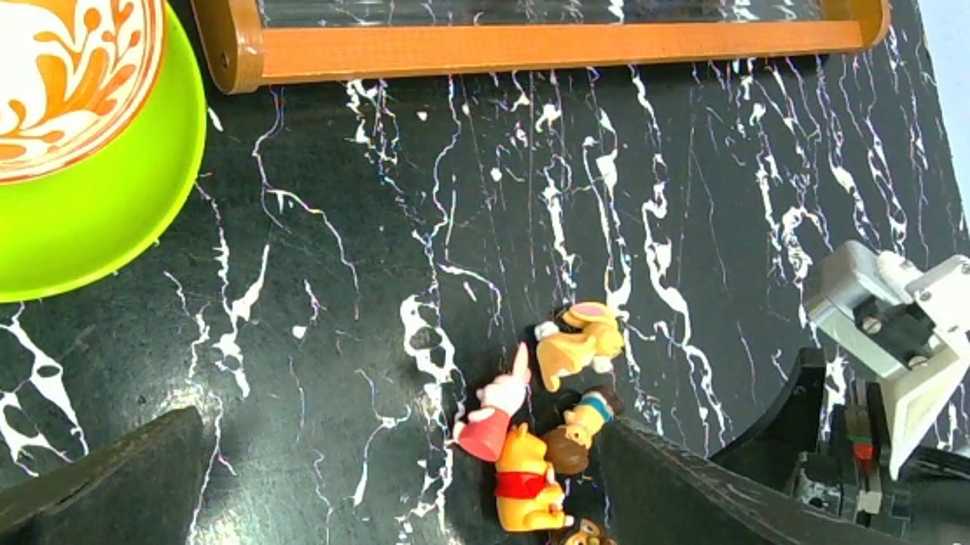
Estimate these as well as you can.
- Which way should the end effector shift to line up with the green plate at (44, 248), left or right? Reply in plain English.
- The side of the gripper that the green plate at (44, 248) is on is the left.
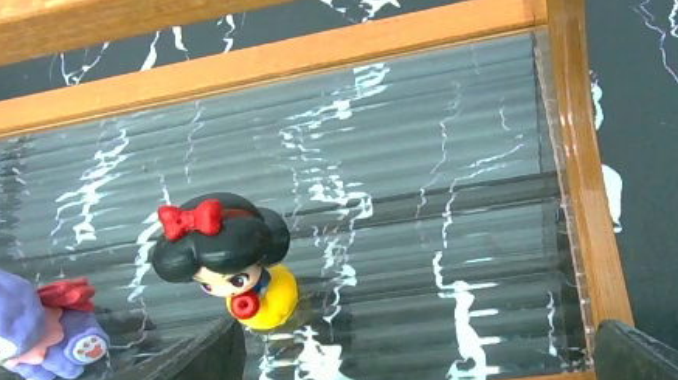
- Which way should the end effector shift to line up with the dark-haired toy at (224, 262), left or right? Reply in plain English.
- The side of the gripper that the dark-haired toy at (224, 262) is on is the left.
